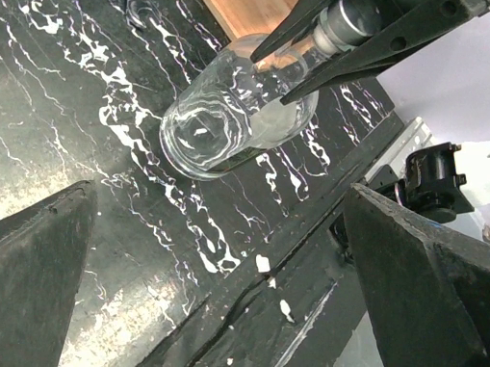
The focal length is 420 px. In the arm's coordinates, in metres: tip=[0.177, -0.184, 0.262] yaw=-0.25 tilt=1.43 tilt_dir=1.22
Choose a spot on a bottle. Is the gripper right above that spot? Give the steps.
Bottle: pixel (228, 120)
Spot straight below the gripper: (41, 290)
Error right in the picture ≈ 0.080 m
Error up in the picture ≈ 0.111 m
Picture right, in the arm's axes = (cos(yaw), sin(yaw)) = (cos(-0.25), sin(-0.25)) = (0.969, -0.247)
Picture up, in the arm's axes = (-sin(yaw), cos(yaw)) = (0.247, 0.969)
Move = error right × picture right + error up × picture up = 0.080 × (0.969, -0.247) + 0.111 × (0.247, 0.969) = (0.105, 0.088) m
Goal = tip + move = (0.177, -0.184) + (0.105, 0.088) = (0.282, -0.096) m
Length of the move = √(0.105² + 0.088²) = 0.137 m
Lined up (within 0.02 m)? 0.137 ≥ 0.02, so no
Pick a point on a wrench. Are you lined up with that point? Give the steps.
Wrench: pixel (138, 3)
Spot straight below the gripper: (41, 290)
Error right in the picture ≈ 0.042 m
Error up in the picture ≈ 0.340 m
Picture right, in the arm's axes = (cos(yaw), sin(yaw)) = (cos(-0.25), sin(-0.25)) = (0.969, -0.247)
Picture up, in the arm's axes = (-sin(yaw), cos(yaw)) = (0.247, 0.969)
Move = error right × picture right + error up × picture up = 0.042 × (0.969, -0.247) + 0.340 × (0.247, 0.969) = (0.125, 0.319) m
Goal = tip + move = (0.177, -0.184) + (0.125, 0.319) = (0.302, 0.135) m
Length of the move = √(0.125² + 0.319²) = 0.343 m
Lined up (within 0.02 m)? 0.343 ≥ 0.02, so no
